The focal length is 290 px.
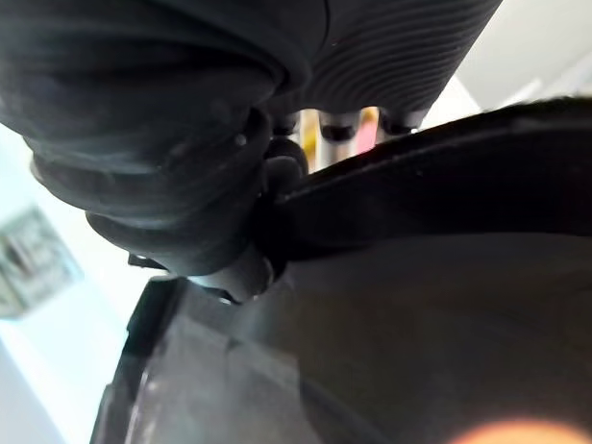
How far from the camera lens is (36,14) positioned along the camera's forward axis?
1.67 inches

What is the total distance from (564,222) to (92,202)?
0.09m

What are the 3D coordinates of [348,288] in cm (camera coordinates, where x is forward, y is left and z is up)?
(12.8, -2.3, -3.0)

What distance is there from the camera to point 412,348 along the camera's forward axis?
0.341ft

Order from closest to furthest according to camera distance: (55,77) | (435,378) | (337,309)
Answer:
(55,77) → (435,378) → (337,309)

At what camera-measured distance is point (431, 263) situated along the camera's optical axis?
0.349 feet

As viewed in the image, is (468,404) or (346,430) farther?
(346,430)

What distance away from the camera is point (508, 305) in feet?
0.21

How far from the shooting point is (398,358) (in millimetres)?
108

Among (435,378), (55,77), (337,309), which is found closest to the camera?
(55,77)

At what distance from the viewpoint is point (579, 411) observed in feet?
0.28

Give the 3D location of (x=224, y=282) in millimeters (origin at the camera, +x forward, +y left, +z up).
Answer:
(87, 22, -18)

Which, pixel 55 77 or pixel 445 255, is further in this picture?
pixel 445 255

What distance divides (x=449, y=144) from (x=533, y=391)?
0.192 ft

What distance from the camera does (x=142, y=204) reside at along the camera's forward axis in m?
0.06

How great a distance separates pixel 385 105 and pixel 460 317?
8.0 centimetres

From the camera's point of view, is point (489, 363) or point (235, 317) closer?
point (489, 363)

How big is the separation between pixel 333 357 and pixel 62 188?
12.0cm

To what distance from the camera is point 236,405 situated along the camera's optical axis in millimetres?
167

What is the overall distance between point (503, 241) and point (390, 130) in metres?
0.08

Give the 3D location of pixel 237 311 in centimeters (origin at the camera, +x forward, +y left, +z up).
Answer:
(15.9, 3.2, -5.0)

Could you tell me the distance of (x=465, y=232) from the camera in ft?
0.30

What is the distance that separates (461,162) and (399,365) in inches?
2.87
